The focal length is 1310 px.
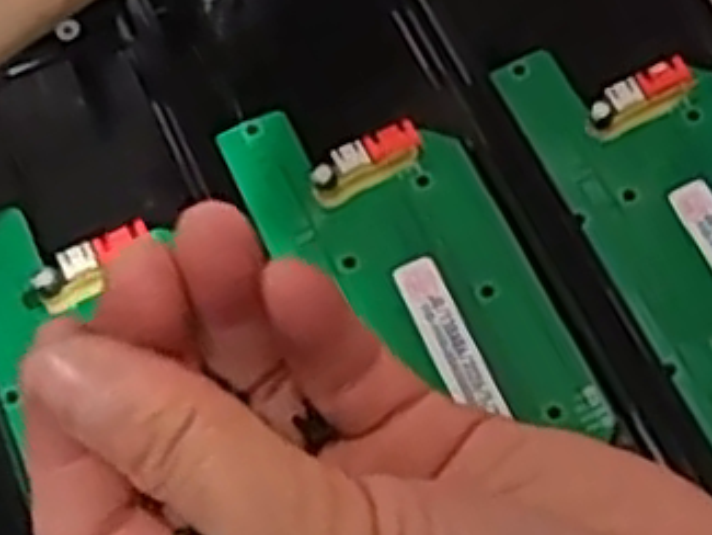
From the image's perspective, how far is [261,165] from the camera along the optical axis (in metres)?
0.331

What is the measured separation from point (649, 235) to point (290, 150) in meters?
0.092

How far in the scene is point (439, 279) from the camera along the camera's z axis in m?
0.311

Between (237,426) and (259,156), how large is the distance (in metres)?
0.143

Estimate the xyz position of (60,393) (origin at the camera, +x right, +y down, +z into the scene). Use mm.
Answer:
(-43, 19, 199)

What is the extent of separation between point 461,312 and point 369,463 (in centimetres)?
8.5

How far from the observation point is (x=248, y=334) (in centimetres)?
21.9

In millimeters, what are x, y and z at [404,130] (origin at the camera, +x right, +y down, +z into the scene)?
(12, -34, 324)

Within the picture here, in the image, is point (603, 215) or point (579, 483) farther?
point (603, 215)

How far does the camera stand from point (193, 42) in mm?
367

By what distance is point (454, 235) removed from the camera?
318 mm

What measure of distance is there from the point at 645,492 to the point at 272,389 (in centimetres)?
6.6

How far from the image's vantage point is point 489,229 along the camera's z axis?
31.7cm

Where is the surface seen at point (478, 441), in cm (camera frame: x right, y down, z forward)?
(2.1, 3.0, 22.7)

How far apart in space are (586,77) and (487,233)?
0.051 m

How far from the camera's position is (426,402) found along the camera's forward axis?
0.233 m

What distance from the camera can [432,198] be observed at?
0.322 meters

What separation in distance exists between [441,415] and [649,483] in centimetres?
4.0

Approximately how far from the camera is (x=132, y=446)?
0.657 ft

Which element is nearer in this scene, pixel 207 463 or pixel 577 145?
pixel 207 463
